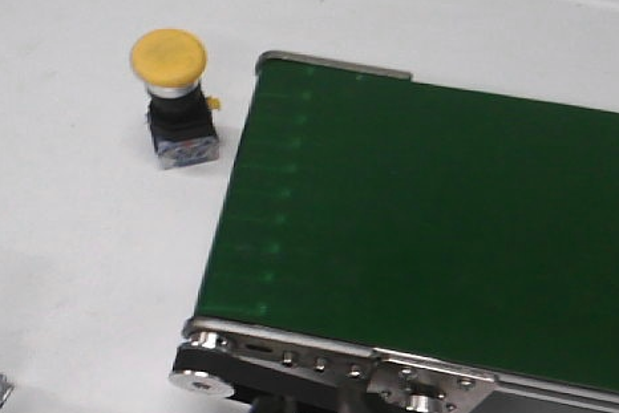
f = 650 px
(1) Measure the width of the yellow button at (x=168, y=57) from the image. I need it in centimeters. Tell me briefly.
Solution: 3.7 cm
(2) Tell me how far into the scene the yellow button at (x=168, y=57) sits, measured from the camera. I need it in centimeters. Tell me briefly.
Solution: Depth: 32.9 cm.
